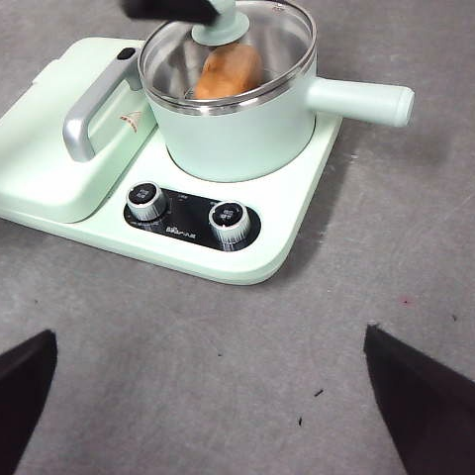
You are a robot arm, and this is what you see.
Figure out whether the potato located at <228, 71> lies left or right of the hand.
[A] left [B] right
B
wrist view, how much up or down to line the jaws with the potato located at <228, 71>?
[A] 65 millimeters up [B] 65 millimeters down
A
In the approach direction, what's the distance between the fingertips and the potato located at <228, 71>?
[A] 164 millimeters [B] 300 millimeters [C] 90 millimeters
B
